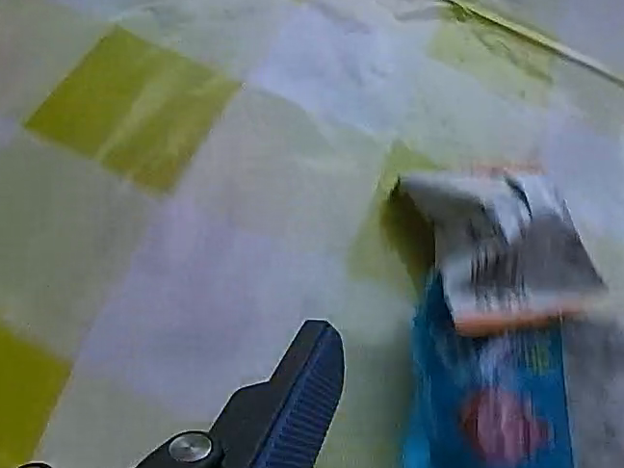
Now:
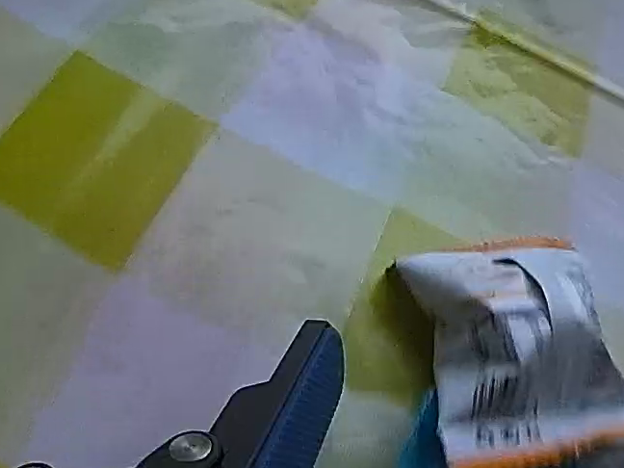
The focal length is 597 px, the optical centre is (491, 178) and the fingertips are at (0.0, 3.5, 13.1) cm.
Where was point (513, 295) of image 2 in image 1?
[498, 194]
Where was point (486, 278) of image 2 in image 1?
[475, 184]
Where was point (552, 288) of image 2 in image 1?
[530, 191]
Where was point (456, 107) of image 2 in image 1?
[440, 68]
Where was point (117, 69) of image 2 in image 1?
[151, 40]
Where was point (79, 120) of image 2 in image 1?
[120, 80]
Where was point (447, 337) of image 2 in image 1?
[445, 233]
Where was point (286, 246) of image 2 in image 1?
[306, 171]
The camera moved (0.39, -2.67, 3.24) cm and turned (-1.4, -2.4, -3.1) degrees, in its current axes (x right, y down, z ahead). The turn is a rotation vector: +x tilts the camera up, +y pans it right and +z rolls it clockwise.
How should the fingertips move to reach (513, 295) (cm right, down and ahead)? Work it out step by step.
In image 1: (498, 194)
Lens distortion: small
Corrected for the turn = (498, 194) rotated by (1.4, 2.4, 3.1) degrees = (523, 180)
Disparity in y = 180 − 295 = -115 px
Pixels from centre = 180 − 178 = 2 px
Depth = (focal length × move down − pixels from centre × move ahead) / disparity = (597 × (-2.67) − 2 × 3.24) / (-115) = (-1593.99 − 6.48) / (-115) = -1600.47 / (-115) = 13.9 cm
Right of the camera = (x − centre x) × depth / focal length = (513 − 491) × 13.9 / 597 = 0.5 cm
Down from the camera = (y − centre y) × depth / focal length = (295 − 178) × 13.9 / 597 = 2.7 cm
From the fingertips = (right, down, depth) − fingertips = (0.5, 2.7, 13.9) − (0.0, 3.5, 13.1) = (0.5, -0.8, 0.8) cm
Is that point where the fingertips would close? maybe
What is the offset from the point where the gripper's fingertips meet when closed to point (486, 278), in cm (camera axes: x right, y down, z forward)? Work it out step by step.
In image 1: (475, 184)
Lens distortion: small
Corrected for the turn = (475, 184) rotated by (1.4, 2.4, 3.1) degrees = (500, 169)
Disparity in y = 169 − 278 = -109 px
Pixels from centre = 169 − 178 = -9 px
Depth = (focal length × move down − pixels from centre × move ahead) / disparity = (597 × (-2.67) − (-9) × 3.24) / (-109) = (-1593.99 − (-29.16)) / (-109) = -1564.83 / (-109) = 14.4 cm
Right of the camera = (x − centre x) × depth / focal length = (486 − 491) × 14.4 / 597 = -0.1 cm
Down from the camera = (y − centre y) × depth / focal length = (278 − 178) × 14.4 / 597 = 2.4 cm
From the fingertips = (right, down, depth) − fingertips = (-0.1, 2.4, 14.4) − (0.0, 3.5, 13.1) = (-0.1, -1.1, 1.3) cm
Is that point where the fingertips would close? maybe
